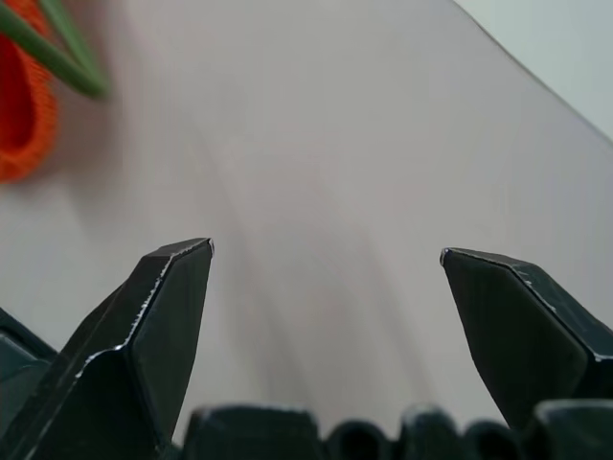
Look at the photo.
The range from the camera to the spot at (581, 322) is 6.1 centimetres.
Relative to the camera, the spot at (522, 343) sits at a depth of 6.9 centimetres.
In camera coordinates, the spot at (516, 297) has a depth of 7.0 centimetres.
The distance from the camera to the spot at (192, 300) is 8.3 centimetres.
